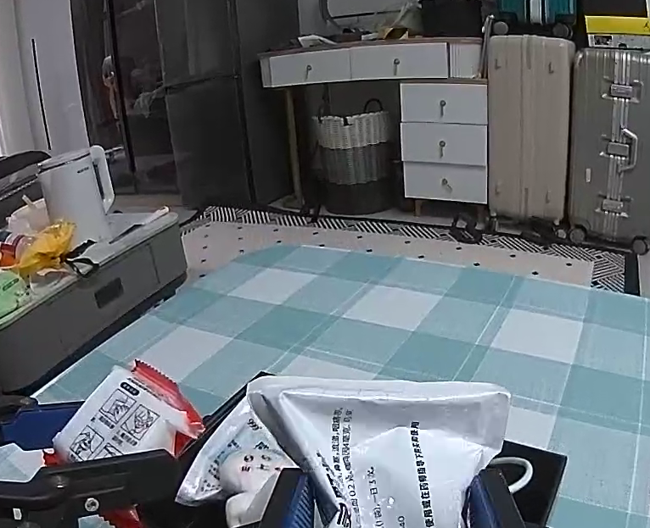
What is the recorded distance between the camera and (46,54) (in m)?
2.85

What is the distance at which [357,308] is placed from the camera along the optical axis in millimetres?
519

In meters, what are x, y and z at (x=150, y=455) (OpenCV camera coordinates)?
(-0.064, 0.065, 0.169)

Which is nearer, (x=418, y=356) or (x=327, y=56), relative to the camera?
(x=418, y=356)

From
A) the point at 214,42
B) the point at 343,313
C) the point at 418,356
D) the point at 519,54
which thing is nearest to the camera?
the point at 418,356

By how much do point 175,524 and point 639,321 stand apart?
17.49 inches

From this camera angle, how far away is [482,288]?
1.745 ft

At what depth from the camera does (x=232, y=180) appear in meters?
2.48

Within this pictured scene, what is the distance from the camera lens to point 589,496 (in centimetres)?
26.2

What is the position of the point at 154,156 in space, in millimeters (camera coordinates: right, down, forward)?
(-964, -632, 2813)

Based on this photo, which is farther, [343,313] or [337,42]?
[337,42]

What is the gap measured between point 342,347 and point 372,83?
206.6cm

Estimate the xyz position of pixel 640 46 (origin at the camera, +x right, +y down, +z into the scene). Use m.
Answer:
(1.056, -0.829, 1.483)

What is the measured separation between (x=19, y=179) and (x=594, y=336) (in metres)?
2.02

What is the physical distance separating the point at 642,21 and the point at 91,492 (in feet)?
6.52

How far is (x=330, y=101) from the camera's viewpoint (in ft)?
7.97

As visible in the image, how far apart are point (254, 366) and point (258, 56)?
6.736 ft

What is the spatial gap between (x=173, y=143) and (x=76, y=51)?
3.441 feet

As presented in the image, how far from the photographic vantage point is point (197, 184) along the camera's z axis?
102.53 inches

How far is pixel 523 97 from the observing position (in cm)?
169.9

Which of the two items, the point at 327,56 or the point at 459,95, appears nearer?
the point at 459,95

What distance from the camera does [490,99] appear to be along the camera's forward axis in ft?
5.80

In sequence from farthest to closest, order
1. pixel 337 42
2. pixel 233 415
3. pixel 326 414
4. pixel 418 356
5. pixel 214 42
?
pixel 214 42
pixel 337 42
pixel 418 356
pixel 233 415
pixel 326 414
